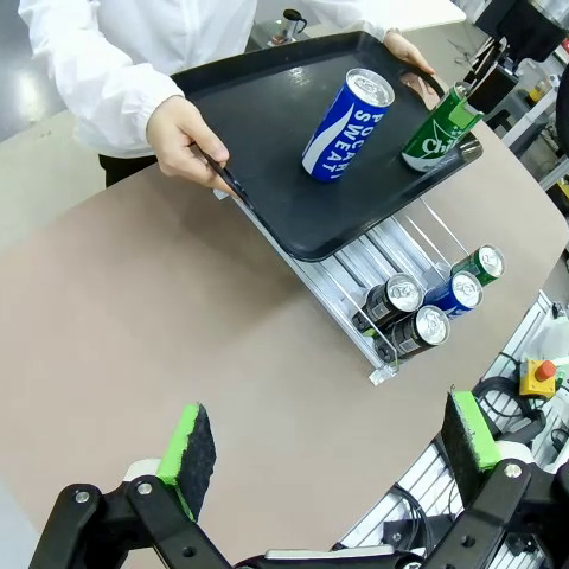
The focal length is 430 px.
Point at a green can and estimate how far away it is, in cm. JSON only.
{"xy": [486, 263], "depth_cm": 56.4}
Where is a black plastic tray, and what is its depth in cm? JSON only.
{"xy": [264, 100], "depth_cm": 53.4}
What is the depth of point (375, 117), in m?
0.422
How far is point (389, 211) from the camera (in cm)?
50.3
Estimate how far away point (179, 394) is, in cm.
52.2
